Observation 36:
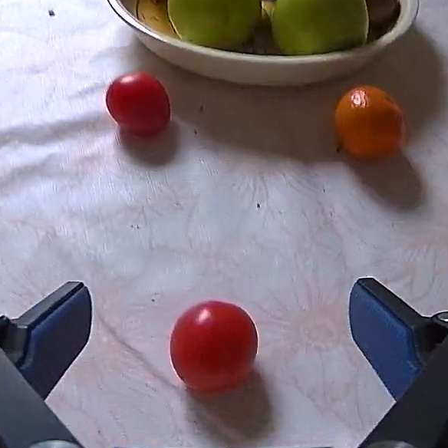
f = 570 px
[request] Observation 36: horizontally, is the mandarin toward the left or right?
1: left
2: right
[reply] 2
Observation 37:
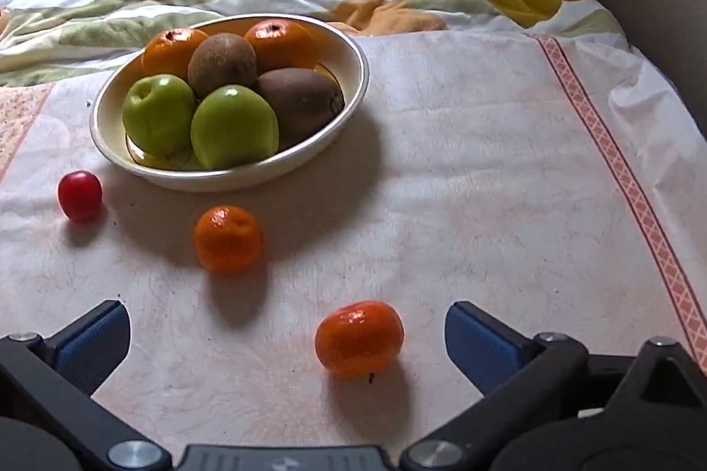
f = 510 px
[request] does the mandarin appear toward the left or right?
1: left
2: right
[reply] 1
